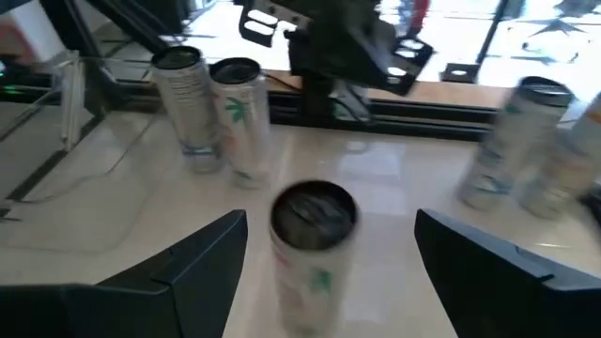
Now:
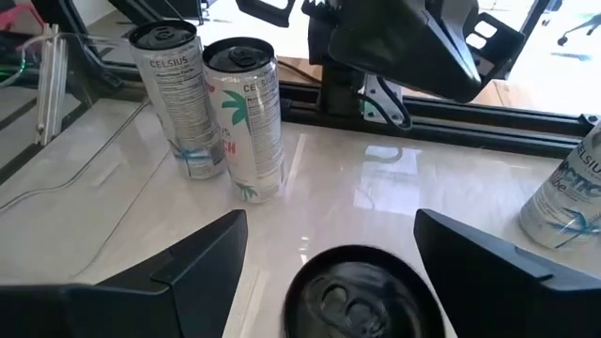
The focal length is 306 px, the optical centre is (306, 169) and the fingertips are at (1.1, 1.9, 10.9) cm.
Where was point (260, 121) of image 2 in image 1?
[254, 120]
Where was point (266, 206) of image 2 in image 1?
[261, 190]
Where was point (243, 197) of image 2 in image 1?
[242, 183]
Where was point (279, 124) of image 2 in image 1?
[268, 124]
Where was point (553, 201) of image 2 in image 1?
[477, 172]
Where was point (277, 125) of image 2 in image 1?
[267, 124]
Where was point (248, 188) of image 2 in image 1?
[245, 175]
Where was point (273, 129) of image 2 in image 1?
[264, 126]
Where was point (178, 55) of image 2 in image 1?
[189, 73]
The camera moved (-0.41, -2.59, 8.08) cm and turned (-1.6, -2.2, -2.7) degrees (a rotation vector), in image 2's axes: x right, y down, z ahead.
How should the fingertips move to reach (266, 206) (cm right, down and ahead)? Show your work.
Match in image 1: (261, 190)
Lens distortion: small
Without the rotation = (261, 190) rotated by (1.6, 2.2, 2.7) degrees = (272, 179)
Shift in y = 179 - 206 = -27 px
Pixels from centre = 179 - 169 = 10 px
Depth = (focal length · move down - pixels from centre · move ahead) / shift = (306 · (-2.59) - 10 · 8.08) / (-27) = (-792.54 - 80.8) / (-27) = -873.34 / (-27) = 32.3 cm
Right of the camera = (x - centre x) · depth / focal length = (266 - 306) · 32.3 / 306 = -4.2 cm
Down from the camera = (y - centre y) · depth / focal length = (206 - 169) · 32.3 / 306 = 3.9 cm
Offset = (right, down, depth) - fingertips = (-4.2, 3.9, 32.3) - (1.1, 1.9, 10.9) = (-5.3, 2.0, 21.4) cm
Between the fingers? no
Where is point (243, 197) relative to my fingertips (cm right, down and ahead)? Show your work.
Match in image 1: (242, 183)
Lens distortion: small
Without the rotation = (242, 183) rotated by (1.6, 2.2, 2.7) degrees = (254, 172)
Shift in y = 172 - 197 = -25 px
Pixels from centre = 172 - 169 = 3 px
Depth = (focal length · move down - pixels from centre · move ahead) / shift = (306 · (-2.59) - 3 · 8.08) / (-25) = (-792.54 - 24.24) / (-25) = -816.78 / (-25) = 32.7 cm
Right of the camera = (x - centre x) · depth / focal length = (243 - 306) · 32.7 / 306 = -6.7 cm
Down from the camera = (y - centre y) · depth / focal length = (197 - 169) · 32.7 / 306 = 3.0 cm
Offset = (right, down, depth) - fingertips = (-6.7, 3.0, 32.7) - (1.1, 1.9, 10.9) = (-7.8, 1.1, 21.8) cm
Between the fingers? no
